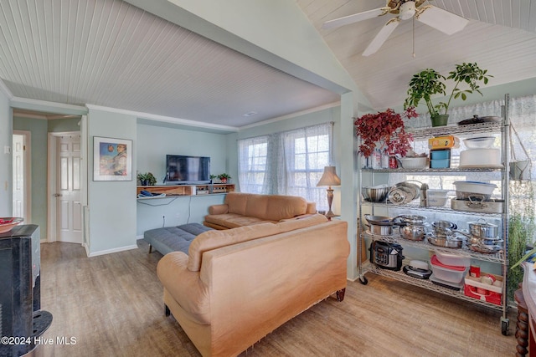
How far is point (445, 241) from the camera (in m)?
2.22
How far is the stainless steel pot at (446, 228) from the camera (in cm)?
238.2
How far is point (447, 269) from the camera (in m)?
2.35
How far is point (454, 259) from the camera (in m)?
2.33
